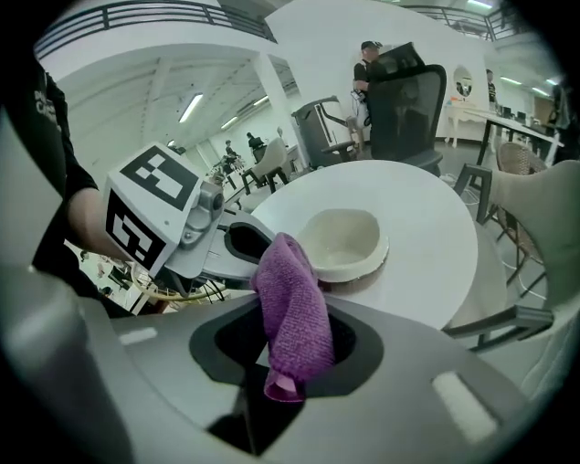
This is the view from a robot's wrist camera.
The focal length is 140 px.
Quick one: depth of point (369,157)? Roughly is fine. roughly 1995 mm
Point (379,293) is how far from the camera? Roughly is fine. roughly 142 mm
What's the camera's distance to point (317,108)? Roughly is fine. roughly 1488 mm
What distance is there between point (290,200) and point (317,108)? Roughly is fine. roughly 1984 mm
